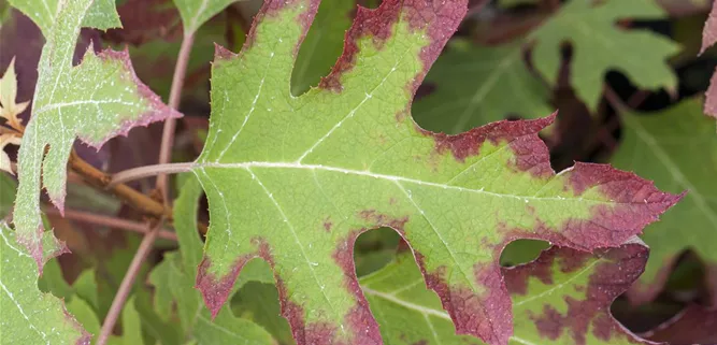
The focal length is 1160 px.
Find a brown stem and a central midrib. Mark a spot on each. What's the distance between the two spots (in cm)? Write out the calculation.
Brown stem: at (174, 105), depth ~ 41.2 cm
Central midrib: at (397, 177), depth ~ 35.5 cm
Gap across the image ~ 8.1 cm
Depth gap = 41.2 - 35.5 = 5.7 cm
Straight-line distance = sqrt(gap across the image**2 + depth gap**2) = sqrt(8.1**2 + 5.7**2) = 9.9 cm
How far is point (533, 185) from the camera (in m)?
0.341
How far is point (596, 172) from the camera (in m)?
0.335
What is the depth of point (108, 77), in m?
0.324
